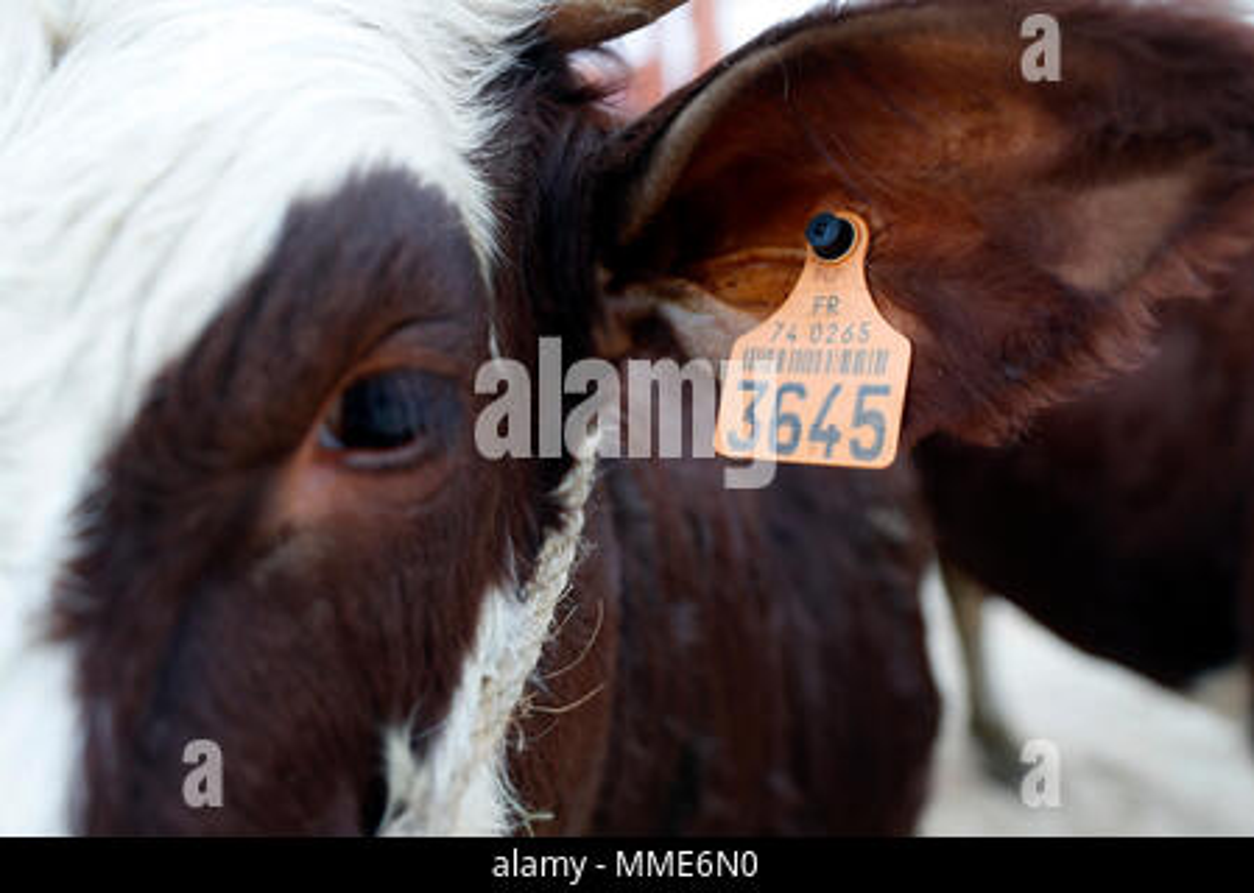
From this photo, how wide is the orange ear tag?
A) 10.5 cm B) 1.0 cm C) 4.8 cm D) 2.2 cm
C
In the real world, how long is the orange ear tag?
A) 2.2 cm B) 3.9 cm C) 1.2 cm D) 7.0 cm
D
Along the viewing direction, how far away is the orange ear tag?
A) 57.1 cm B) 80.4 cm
A
